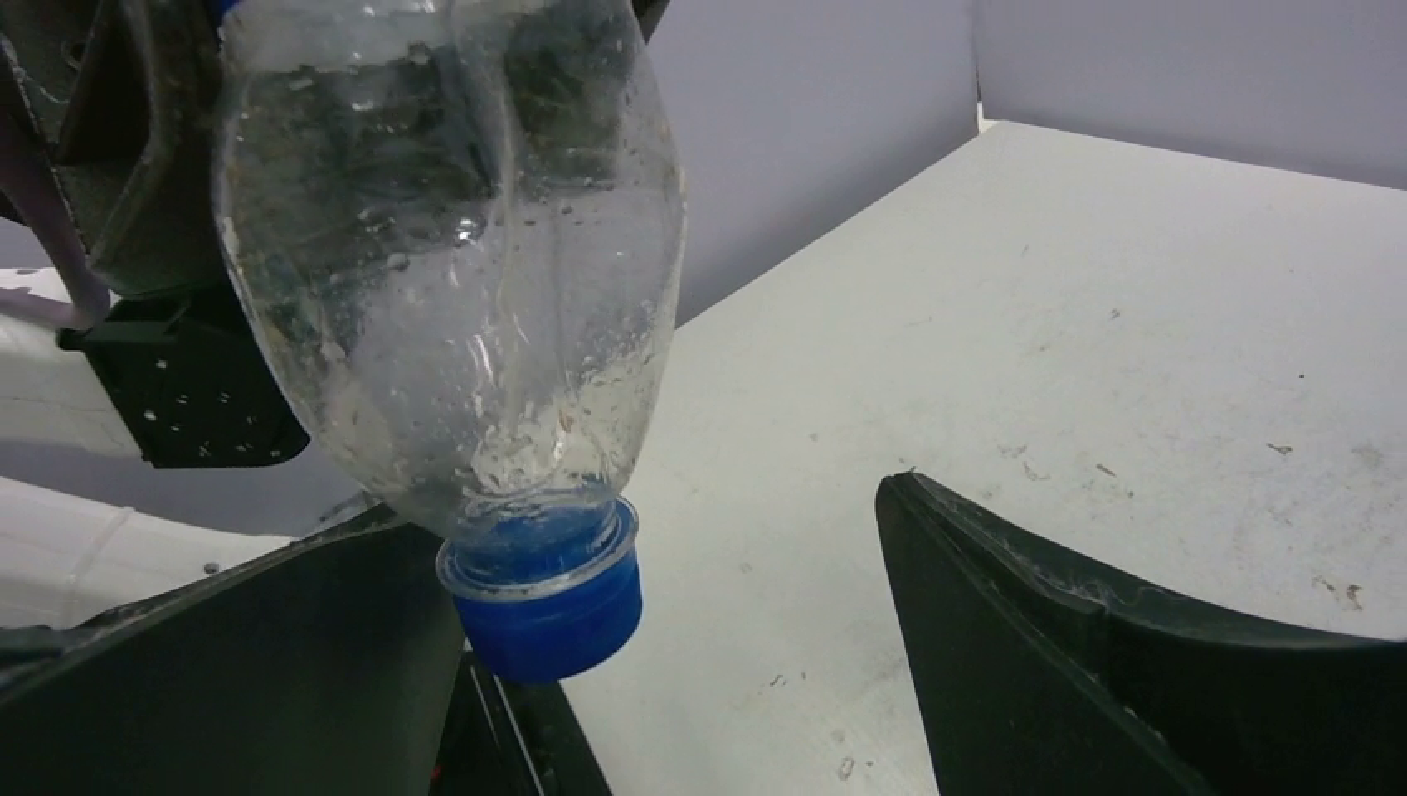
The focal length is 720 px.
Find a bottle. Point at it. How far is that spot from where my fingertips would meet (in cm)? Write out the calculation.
Where the fingertips would meet: pixel (683, 485), depth ≈ 14.9 cm
Bottle: pixel (452, 183), depth ≈ 7.2 cm
Forward = object depth - fingertip depth = 7.2 - 14.9 = -7.7 cm
Right of the fingertips ≈ -2.2 cm
Down from the fingertips ≈ -4.0 cm
Distance = √(forward² + right² + down²) = √((-7.7)² + (-2.2)² + (-4.0)²) = 9.0 cm
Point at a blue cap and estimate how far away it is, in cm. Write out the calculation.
Position in the image: (540, 639)
Edges: (471, 648), (637, 569)
Span in pixels = √((637 - 471)² + (648 - 569)²) = 184 px
Real span ≈ 2.8 cm
Distance = focal length × real span / span in pixels = 720 × 2.8 / 184 = 11.0 cm
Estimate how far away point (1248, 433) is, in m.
0.426
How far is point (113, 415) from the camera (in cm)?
24.5
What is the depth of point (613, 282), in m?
0.088
